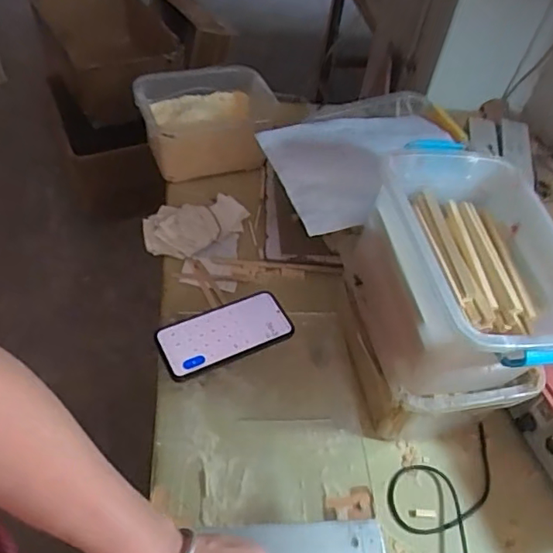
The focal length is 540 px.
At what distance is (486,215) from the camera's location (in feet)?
2.314

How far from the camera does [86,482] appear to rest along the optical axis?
1.231 ft

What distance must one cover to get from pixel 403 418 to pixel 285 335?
0.177 meters

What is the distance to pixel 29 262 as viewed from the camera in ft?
6.378

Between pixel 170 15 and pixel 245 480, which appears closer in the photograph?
pixel 245 480

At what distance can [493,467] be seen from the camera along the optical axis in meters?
0.707

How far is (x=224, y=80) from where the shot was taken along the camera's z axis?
1.060 meters

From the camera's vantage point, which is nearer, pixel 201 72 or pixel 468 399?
pixel 468 399

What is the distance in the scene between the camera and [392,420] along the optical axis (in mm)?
667

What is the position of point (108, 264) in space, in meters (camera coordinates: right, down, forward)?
(-0.569, -0.041, 1.807)

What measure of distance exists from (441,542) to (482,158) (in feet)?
1.551

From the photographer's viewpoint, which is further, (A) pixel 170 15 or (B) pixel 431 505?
(A) pixel 170 15

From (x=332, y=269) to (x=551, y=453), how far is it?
0.414 metres

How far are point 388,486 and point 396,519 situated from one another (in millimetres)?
40

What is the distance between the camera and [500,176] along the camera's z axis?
27.82 inches

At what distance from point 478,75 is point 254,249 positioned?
33.99 inches

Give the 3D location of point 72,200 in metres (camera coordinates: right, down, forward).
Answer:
(-0.720, -0.269, 1.889)

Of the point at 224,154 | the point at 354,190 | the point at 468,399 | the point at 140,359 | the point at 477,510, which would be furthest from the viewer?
the point at 140,359

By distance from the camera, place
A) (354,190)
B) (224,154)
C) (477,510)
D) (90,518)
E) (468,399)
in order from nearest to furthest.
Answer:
(90,518), (468,399), (477,510), (354,190), (224,154)

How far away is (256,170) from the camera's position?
1044mm

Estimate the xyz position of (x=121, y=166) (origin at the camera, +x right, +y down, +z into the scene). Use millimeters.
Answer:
(-502, -359, 1739)

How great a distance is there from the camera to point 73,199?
1889mm

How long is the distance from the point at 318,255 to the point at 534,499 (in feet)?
1.541
